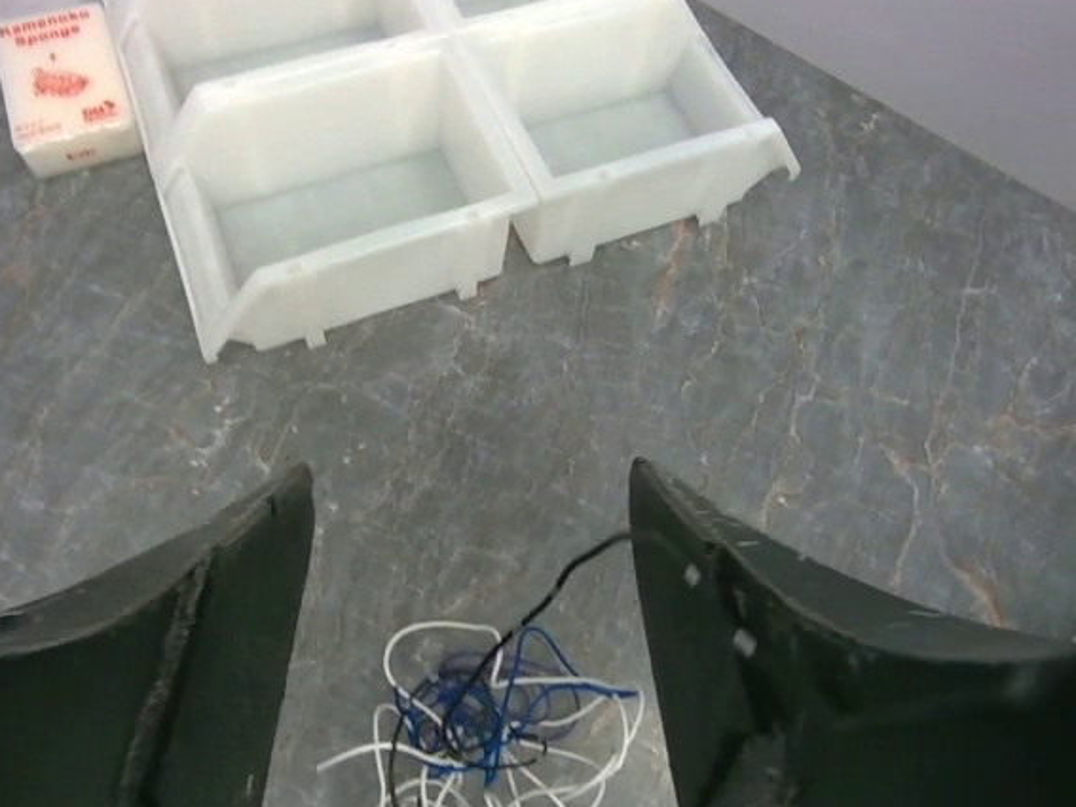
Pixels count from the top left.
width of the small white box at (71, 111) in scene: 6.7 cm
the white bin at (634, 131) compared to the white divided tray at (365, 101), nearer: The white divided tray
